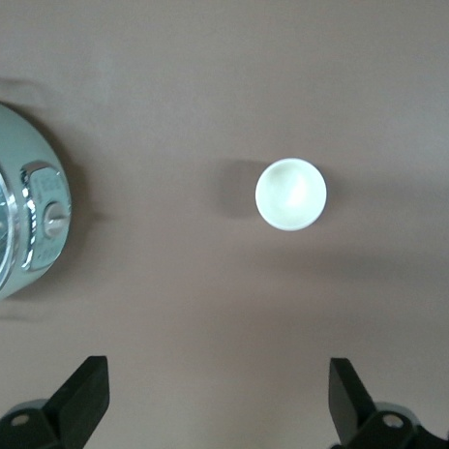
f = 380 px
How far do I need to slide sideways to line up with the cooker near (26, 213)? 20.7 cm left.
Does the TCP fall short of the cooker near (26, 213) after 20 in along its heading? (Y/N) N.
